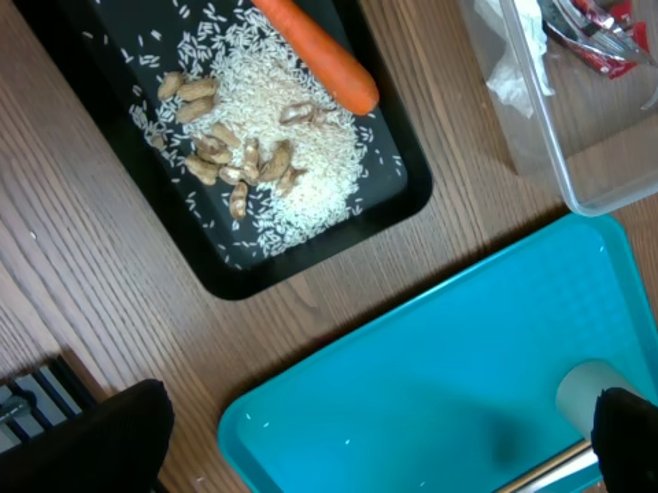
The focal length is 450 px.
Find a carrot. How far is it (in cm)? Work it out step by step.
Position in the image: (342, 74)
Endpoints: (305, 62), (331, 38)
Apparent size = sqrt((331 - 305)**2 + (62 - 38)**2) = 35 px
Physical size ~ 2.4 cm
Depth = focal length * physical size / apparent size = 450 * 2.4 / 35 = 30.9 cm
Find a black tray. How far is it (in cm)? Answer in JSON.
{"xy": [85, 29], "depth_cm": 29.5}
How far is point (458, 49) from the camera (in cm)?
34.3
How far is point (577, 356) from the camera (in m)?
0.45
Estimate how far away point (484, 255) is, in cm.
39.9
